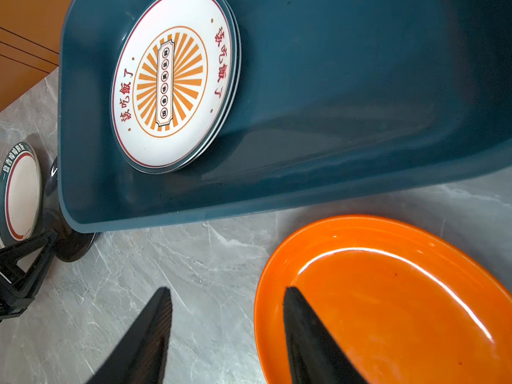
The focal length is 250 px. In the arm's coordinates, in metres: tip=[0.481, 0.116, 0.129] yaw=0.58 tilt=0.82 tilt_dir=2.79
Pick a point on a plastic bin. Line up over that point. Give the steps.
Plastic bin: pixel (414, 71)
Spot straight below the gripper: (298, 252)
Gap right in the image ≈ 0.079 m
Gap up in the image ≈ 0.110 m
Image right, in the arm's axes = (cos(yaw), sin(yaw)) = (cos(0.58), sin(0.58)) = (0.836, 0.548)
Image up, in the arm's axes = (-sin(yaw), cos(yaw)) = (-0.548, 0.836)
Move = gap right × image right + gap up × image up = 0.079 × (0.836, 0.548) + 0.110 × (-0.548, 0.836) = (0.006, 0.135) m
Target = tip + move = (0.481, 0.116) + (0.006, 0.135) = (0.487, 0.251) m
Distance to move = √(0.006² + 0.135²) = 0.135 m
Already lined up (within 0.02 m)? 0.135 ≥ 0.02, so no
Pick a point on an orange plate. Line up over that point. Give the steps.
Orange plate: pixel (424, 320)
Spot straight below the gripper: (298, 252)
Gap right in the image ≈ 0.070 m
Gap up in the image ≈ -0.030 m
Image right, in the arm's axes = (cos(yaw), sin(yaw)) = (cos(0.58), sin(0.58)) = (0.836, 0.548)
Image up, in the arm's axes = (-sin(yaw), cos(yaw)) = (-0.548, 0.836)
Move = gap right × image right + gap up × image up = 0.070 × (0.836, 0.548) + (-0.030) × (-0.548, 0.836) = (0.075, 0.013) m
Target = tip + move = (0.481, 0.116) + (0.075, 0.013) = (0.556, 0.129) m
Distance to move = √(0.075² + 0.013²) = 0.076 m
Already lined up (within 0.02 m)? 0.076 ≥ 0.02, so no
